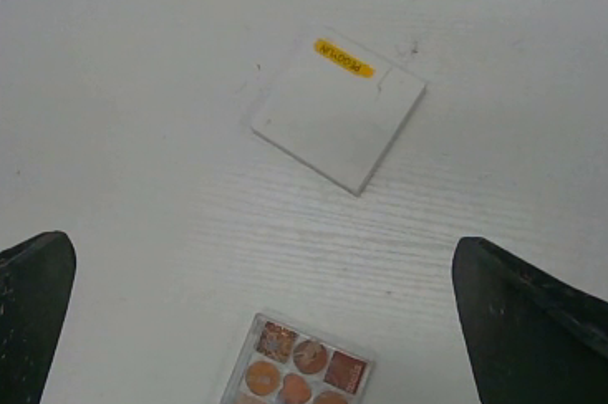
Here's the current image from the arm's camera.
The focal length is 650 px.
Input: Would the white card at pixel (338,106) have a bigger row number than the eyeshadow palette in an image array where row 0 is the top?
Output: no
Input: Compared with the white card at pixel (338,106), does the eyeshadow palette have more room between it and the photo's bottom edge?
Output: no
